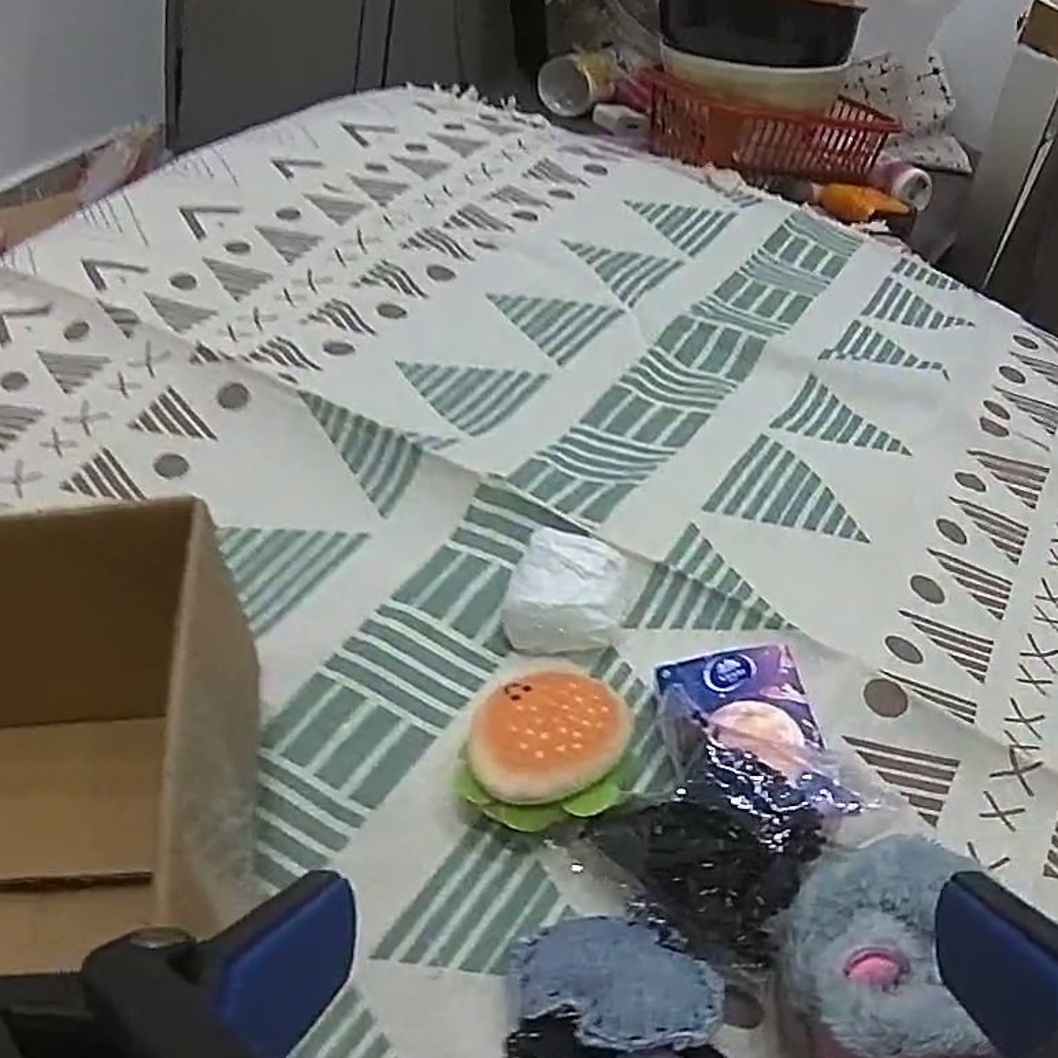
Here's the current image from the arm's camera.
If the image were rotated 90 degrees counterclockwise, would the blue printed tissue packet located at 742,708 be below or above the round orange-and-green plush burger?
Answer: above
When the round orange-and-green plush burger is pulled away from the blue printed tissue packet located at 742,708, which side of the round orange-and-green plush burger goes last, right or left?
Answer: right
